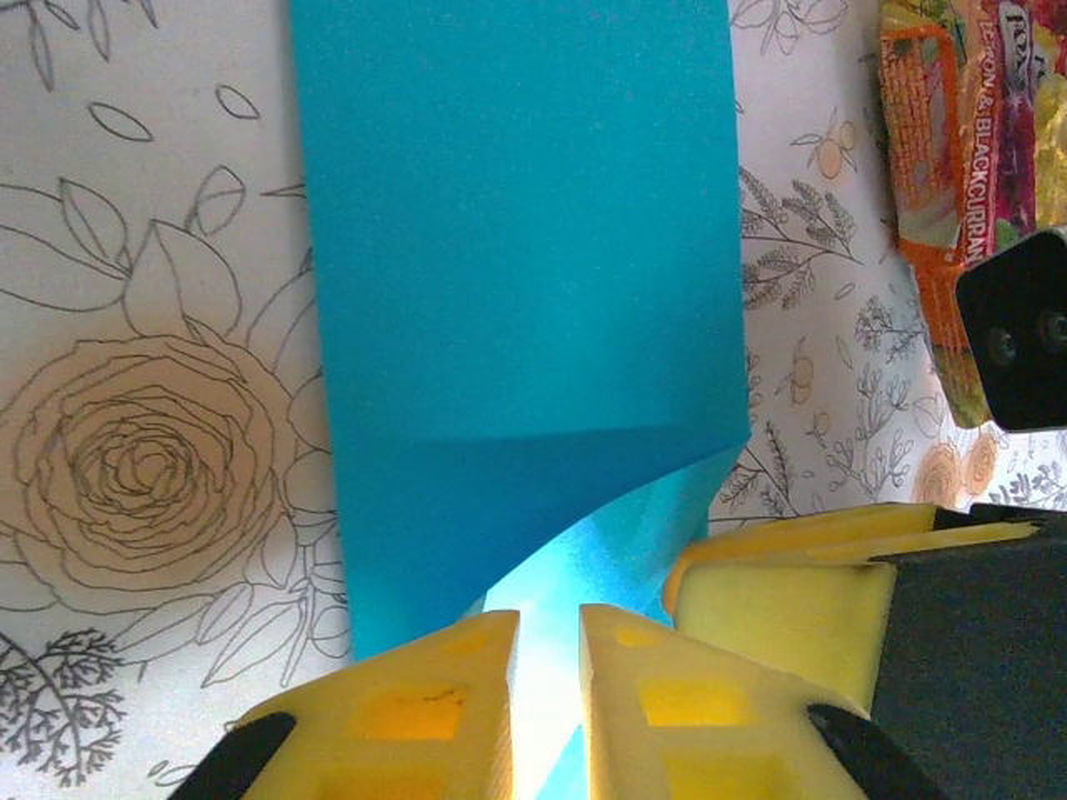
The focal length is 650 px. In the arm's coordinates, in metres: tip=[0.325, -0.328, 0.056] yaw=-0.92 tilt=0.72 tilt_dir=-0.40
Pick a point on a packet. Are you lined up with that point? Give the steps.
Packet: pixel (972, 70)
Spot straight below the gripper: (438, 569)
Gap right in the picture ≈ 0.150 m
Gap up in the picture ≈ 0.111 m
Picture right, in the arm's axes = (cos(yaw), sin(yaw)) = (cos(-0.92), sin(-0.92)) = (0.606, -0.796)
Picture up, in the arm's axes = (-sin(yaw), cos(yaw)) = (0.796, 0.606)
Move = gap right × picture right + gap up × picture up = 0.150 × (0.606, -0.796) + 0.111 × (0.796, 0.606) = (0.179, -0.052) m
New position = tip + move = (0.325, -0.328) + (0.179, -0.052) = (0.504, -0.380) m
Distance to move = √(0.179² + (-0.052)²) = 0.186 m
Lined up (within 0.02 m)? 0.186 ≥ 0.02, so no
